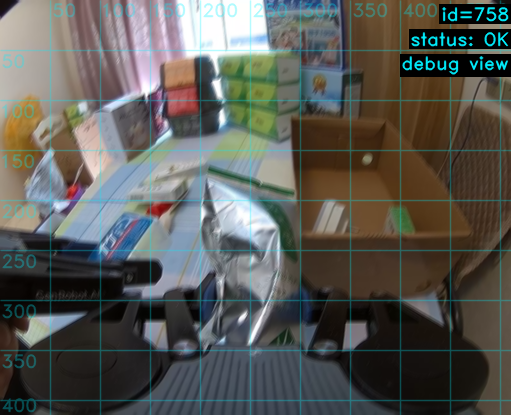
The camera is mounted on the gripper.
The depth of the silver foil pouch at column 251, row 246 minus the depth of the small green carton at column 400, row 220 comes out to -0.182 metres.
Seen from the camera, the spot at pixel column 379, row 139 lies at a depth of 0.447 metres.
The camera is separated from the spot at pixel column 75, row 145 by 0.956 metres.
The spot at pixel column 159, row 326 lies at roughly 0.284 metres from the camera.
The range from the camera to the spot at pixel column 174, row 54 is 1.227 metres.
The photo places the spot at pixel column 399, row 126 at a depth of 0.703 metres.
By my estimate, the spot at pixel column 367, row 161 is 0.491 metres from the camera.
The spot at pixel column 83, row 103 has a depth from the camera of 1.089 metres.
